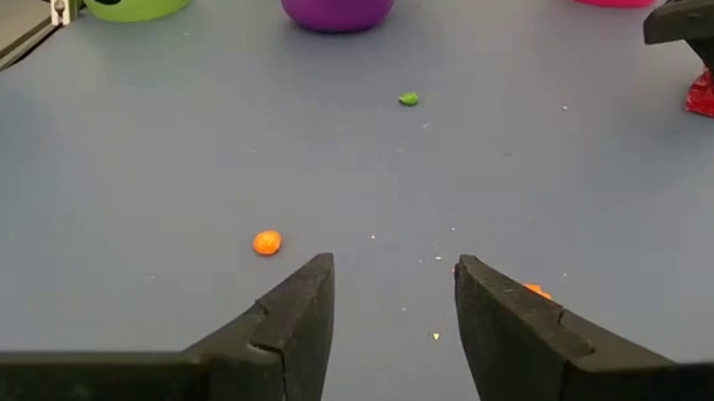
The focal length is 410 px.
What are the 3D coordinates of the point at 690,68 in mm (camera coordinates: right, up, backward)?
(291, 116, -350)

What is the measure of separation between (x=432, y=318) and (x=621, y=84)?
27.8 centimetres

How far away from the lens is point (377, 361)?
171 mm

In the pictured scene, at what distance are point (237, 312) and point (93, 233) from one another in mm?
103

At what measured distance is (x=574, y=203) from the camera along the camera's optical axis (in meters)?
0.24

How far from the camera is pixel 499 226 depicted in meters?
0.22

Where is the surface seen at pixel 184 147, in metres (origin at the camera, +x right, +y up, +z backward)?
(-0.118, 0.036, -0.279)

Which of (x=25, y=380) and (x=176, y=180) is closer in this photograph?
(x=25, y=380)

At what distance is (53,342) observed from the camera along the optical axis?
0.18 m

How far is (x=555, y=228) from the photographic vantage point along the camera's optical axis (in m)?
0.22

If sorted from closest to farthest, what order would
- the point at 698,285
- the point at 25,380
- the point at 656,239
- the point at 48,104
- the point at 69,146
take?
the point at 25,380
the point at 698,285
the point at 656,239
the point at 69,146
the point at 48,104

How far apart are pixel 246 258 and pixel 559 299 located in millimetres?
155

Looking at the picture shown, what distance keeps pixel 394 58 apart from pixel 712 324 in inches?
11.52

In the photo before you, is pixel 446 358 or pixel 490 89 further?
pixel 490 89

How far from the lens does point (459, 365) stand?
0.17 meters

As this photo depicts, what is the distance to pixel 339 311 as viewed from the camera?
0.19 metres

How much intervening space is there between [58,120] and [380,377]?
304mm

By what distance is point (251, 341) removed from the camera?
0.06 m

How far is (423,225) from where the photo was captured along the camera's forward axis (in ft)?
0.74

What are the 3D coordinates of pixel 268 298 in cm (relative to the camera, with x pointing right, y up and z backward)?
(-1.7, -1.8, -7.7)

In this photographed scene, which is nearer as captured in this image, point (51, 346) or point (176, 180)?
point (51, 346)

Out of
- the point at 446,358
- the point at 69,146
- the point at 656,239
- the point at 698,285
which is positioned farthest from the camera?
the point at 69,146
